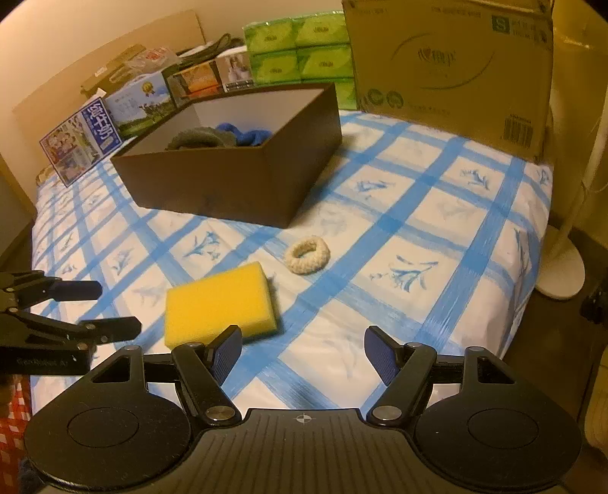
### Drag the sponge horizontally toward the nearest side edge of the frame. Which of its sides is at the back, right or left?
right

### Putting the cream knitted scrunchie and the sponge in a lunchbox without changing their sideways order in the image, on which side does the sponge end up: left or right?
left

